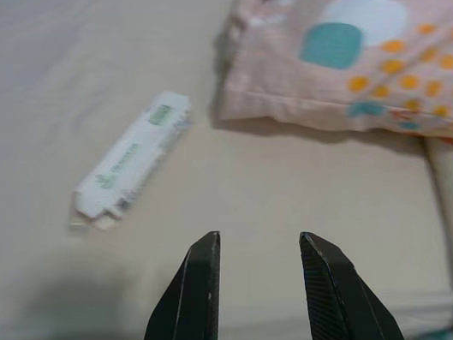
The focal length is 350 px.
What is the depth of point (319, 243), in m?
0.101
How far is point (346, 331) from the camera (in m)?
0.071
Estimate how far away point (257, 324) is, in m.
0.313
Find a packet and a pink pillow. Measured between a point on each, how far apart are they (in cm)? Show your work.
Packet: at (130, 159), depth ≈ 32.9 cm
Pink pillow: at (369, 56), depth ≈ 30.9 cm
Difference across the image ≈ 23.8 cm
Depth difference = 32.9 - 30.9 = 2.0 cm
Straight-line distance = √(difference across the image² + depth difference²) = √(23.8² + 2.0²) = 23.9 cm
